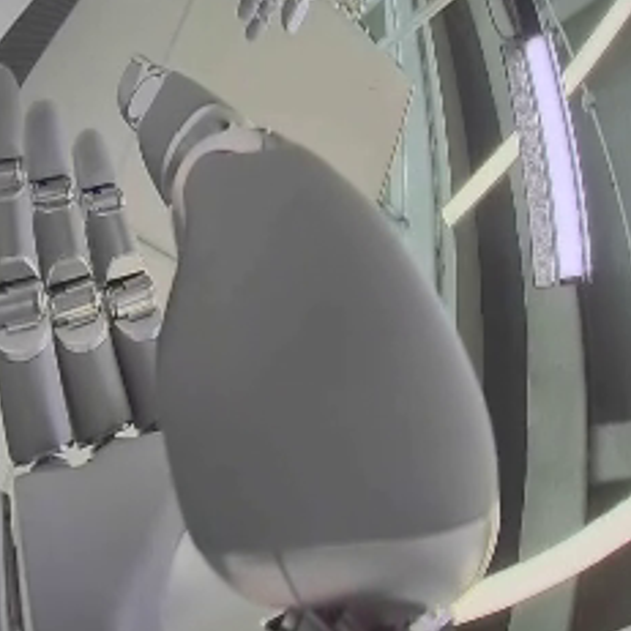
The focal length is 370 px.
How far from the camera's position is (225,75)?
102.2 centimetres

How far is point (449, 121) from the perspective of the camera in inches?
109.59

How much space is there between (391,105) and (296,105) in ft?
1.60

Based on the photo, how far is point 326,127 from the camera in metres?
1.29

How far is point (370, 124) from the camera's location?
141.0 centimetres

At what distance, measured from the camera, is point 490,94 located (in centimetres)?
255.7

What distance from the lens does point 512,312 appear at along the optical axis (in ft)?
7.97

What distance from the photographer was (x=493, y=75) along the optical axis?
99.55 inches

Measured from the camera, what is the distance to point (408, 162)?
2.84 metres

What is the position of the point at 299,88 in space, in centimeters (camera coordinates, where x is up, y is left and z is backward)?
(62.2, 3.4, -118.2)

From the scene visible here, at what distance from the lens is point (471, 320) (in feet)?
8.65

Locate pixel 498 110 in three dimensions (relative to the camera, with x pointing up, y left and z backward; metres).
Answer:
(1.113, -1.439, -2.492)

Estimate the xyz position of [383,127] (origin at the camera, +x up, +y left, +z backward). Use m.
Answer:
(0.603, -0.306, -1.459)
